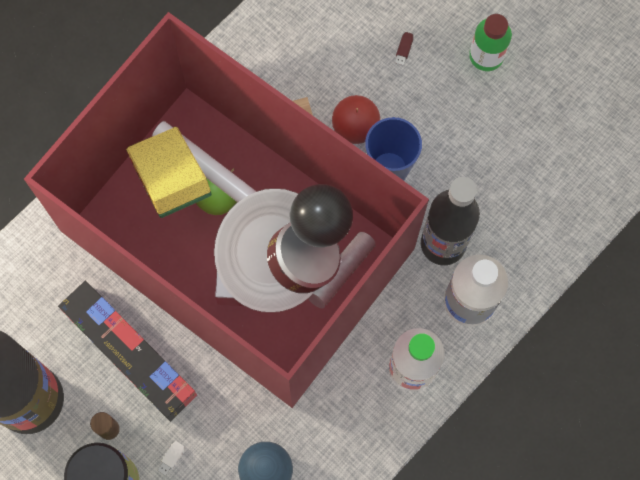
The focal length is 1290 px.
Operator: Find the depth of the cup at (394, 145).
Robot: 1.68 m
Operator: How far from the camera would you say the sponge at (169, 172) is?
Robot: 1.53 m
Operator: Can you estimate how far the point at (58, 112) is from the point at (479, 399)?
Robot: 0.96 m
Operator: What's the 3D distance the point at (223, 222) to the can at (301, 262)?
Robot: 0.10 m
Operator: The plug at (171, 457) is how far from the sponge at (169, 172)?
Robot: 0.35 m
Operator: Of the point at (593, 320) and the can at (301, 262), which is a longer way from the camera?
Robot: The point at (593, 320)
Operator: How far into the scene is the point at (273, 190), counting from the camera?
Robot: 1.53 m
